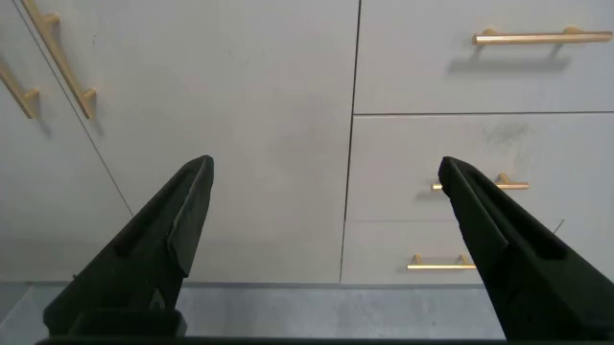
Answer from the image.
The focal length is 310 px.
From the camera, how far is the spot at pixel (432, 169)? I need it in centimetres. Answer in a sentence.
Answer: The camera sees the spot at pixel (432, 169) at a depth of 55.5 centimetres.
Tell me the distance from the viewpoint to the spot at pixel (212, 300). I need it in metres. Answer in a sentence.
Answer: The spot at pixel (212, 300) sits 0.770 metres from the camera.
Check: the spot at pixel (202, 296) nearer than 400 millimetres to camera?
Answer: no
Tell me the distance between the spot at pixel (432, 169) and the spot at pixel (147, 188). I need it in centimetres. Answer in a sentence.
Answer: The vector from the spot at pixel (432, 169) to the spot at pixel (147, 188) has a length of 53.5 centimetres.
